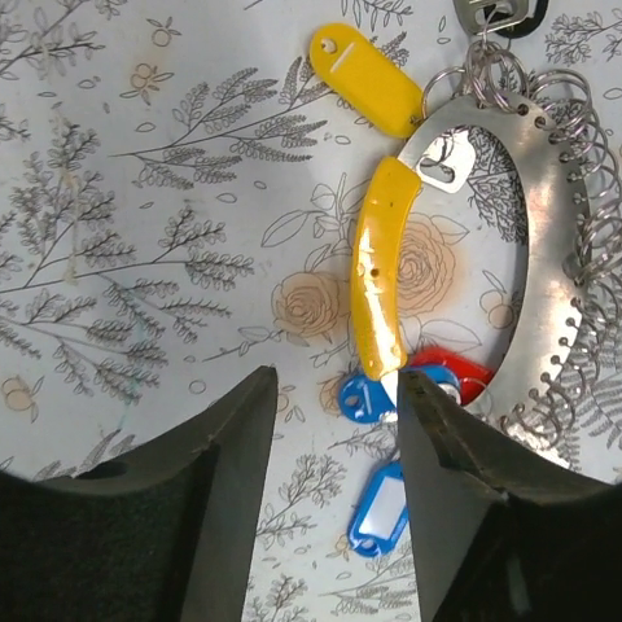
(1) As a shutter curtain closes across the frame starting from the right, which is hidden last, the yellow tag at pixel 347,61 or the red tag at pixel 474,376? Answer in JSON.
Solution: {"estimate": "the yellow tag"}
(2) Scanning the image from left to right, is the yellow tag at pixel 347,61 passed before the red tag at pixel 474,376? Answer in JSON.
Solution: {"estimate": "yes"}
